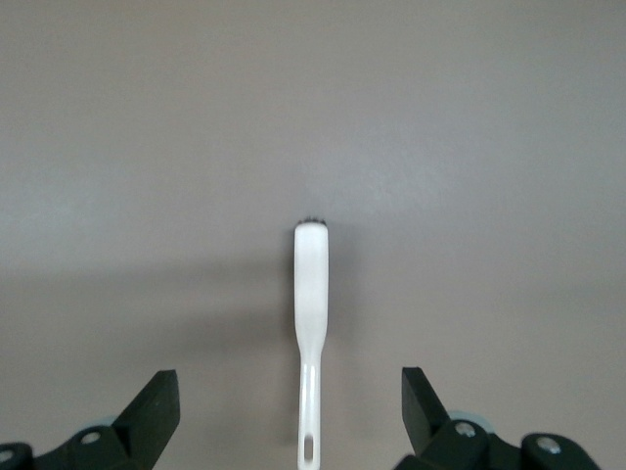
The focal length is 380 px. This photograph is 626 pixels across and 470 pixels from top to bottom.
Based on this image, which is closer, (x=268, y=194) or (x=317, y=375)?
(x=317, y=375)

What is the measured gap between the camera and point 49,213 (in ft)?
1.577

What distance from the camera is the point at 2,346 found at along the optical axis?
49.4 cm

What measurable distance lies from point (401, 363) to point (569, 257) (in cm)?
25.0

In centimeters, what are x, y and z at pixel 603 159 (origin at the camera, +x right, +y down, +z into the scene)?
(35.4, -9.5, 46.1)

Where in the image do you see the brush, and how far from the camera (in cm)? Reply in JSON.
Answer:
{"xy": [310, 294], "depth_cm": 43.4}

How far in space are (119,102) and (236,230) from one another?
215 mm

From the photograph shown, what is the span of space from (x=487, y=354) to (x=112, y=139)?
1.796ft

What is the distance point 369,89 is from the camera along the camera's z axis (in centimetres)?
46.1

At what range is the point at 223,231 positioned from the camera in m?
0.480

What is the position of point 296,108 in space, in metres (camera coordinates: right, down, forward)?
(-0.023, -0.158, 0.465)

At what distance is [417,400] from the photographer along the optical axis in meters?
0.126

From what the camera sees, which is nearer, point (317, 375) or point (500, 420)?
point (317, 375)

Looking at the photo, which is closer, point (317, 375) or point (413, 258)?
point (317, 375)

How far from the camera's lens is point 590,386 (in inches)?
18.92

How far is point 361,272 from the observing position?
0.480 m

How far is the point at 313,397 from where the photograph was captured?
427mm

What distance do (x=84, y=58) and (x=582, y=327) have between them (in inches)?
27.98
